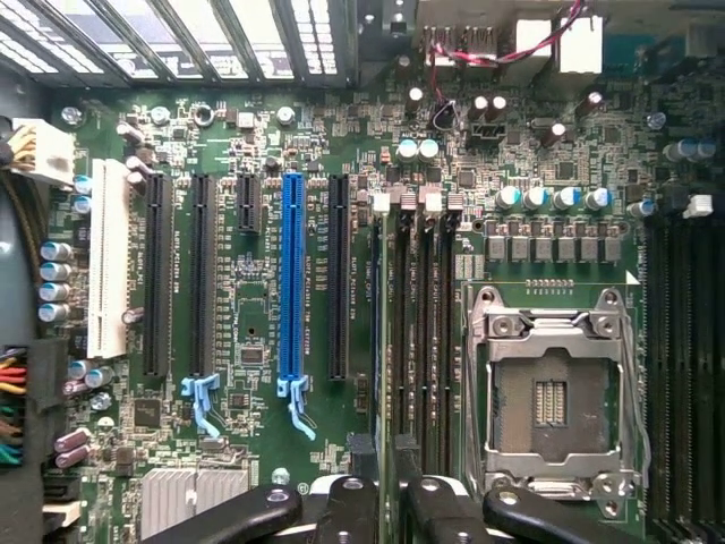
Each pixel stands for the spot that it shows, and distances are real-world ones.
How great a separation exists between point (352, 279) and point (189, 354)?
8.2 cm

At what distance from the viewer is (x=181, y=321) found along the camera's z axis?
0.204 m

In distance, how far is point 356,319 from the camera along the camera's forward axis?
20.3 cm

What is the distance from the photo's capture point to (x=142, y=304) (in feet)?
0.671

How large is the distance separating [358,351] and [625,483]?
132 mm

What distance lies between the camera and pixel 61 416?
7.79 inches

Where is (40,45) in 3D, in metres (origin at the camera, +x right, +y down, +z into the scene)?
(-0.126, -0.091, 0.173)

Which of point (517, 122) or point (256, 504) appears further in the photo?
point (517, 122)

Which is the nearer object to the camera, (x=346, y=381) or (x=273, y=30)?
(x=273, y=30)

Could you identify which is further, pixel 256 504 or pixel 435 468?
pixel 435 468

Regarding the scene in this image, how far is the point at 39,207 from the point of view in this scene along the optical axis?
199mm

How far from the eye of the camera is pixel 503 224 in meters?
0.203

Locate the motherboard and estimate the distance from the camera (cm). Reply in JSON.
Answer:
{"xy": [261, 147], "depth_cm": 20.6}

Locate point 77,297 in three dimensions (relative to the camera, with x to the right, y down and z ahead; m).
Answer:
(-0.131, 0.009, 0.204)

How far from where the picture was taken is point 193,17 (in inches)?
6.11

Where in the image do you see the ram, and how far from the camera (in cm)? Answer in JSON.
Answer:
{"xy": [376, 341], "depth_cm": 20.1}

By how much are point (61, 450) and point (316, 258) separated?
0.138 m

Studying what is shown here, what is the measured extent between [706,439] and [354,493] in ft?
0.617

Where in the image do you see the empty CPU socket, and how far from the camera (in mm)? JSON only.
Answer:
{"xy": [551, 396], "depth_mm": 200}

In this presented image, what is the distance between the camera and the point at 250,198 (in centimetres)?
19.4
